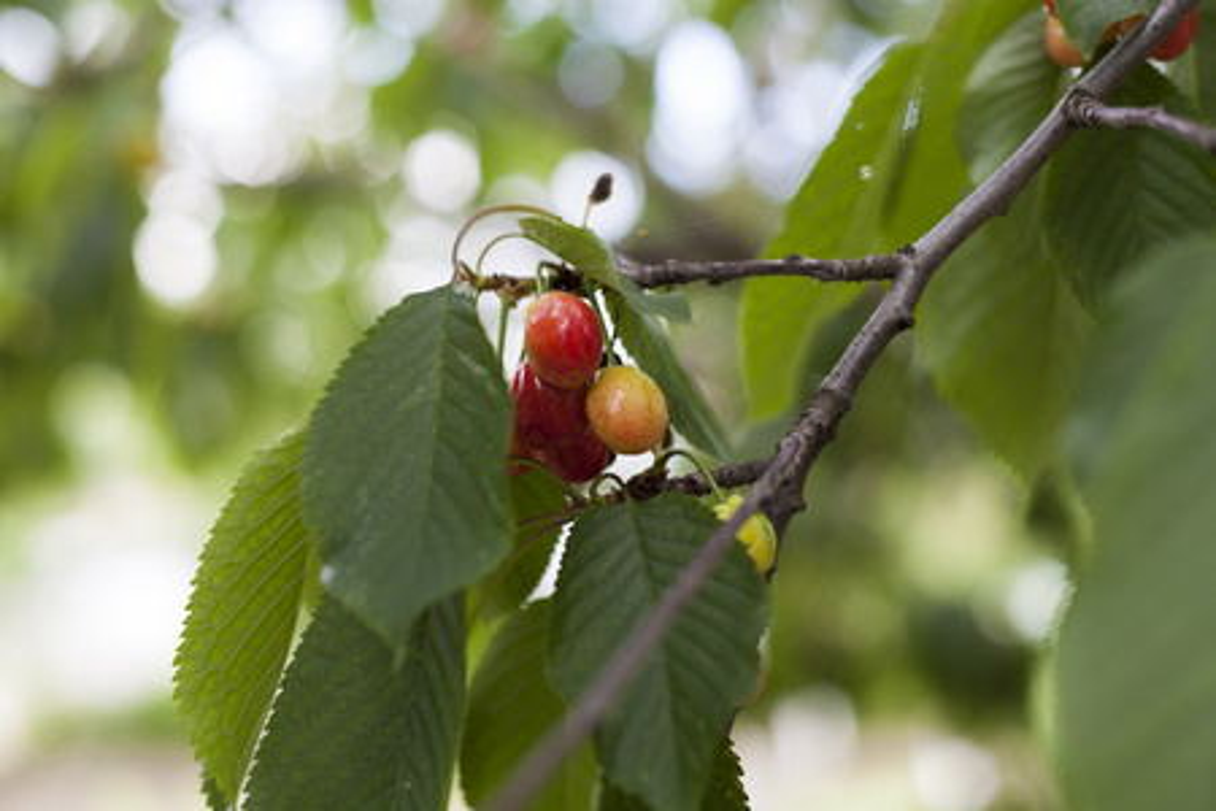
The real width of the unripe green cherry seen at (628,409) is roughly 16 mm.
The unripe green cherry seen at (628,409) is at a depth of 353 mm.
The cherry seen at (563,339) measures 15 mm across.
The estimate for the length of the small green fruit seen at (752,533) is 15 mm.
